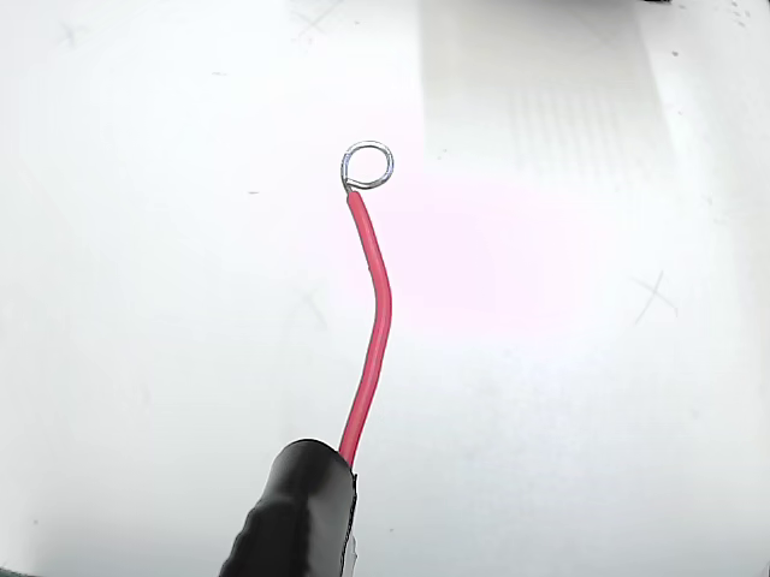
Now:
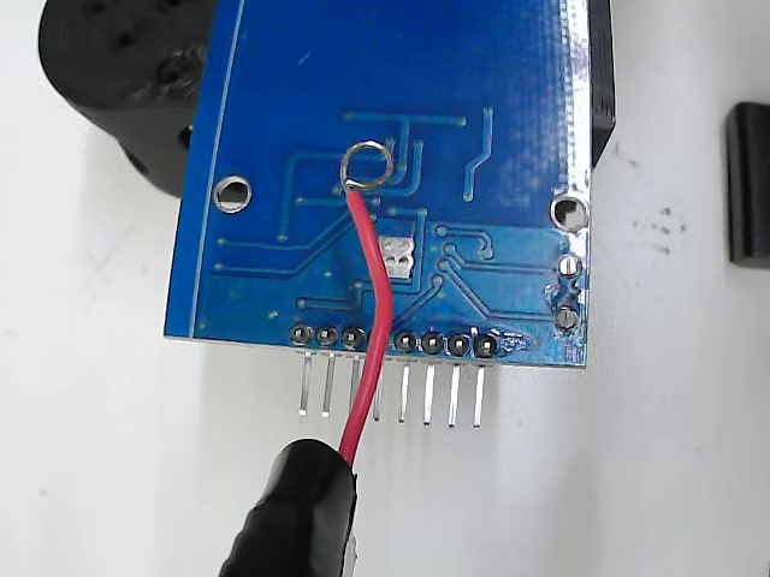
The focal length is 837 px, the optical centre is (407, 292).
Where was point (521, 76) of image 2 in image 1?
out of view
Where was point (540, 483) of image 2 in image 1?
[708, 157]
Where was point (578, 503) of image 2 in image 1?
[738, 172]
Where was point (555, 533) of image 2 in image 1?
[728, 192]
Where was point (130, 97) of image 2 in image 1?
out of view
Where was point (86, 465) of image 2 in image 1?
[312, 155]
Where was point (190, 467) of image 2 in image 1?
[422, 146]
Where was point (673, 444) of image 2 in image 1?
out of view
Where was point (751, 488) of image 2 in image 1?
out of view
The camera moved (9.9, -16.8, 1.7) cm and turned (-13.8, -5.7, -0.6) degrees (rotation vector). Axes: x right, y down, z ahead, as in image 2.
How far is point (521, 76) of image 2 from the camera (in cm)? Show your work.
In image 1: out of view, so can't triangulate
Estimated depth ≈ 17.6 cm
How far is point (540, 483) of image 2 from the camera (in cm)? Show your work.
In image 1: (708, 157)
Lens distortion: too large to triangulate
Estimated depth ≈ 23.2 cm
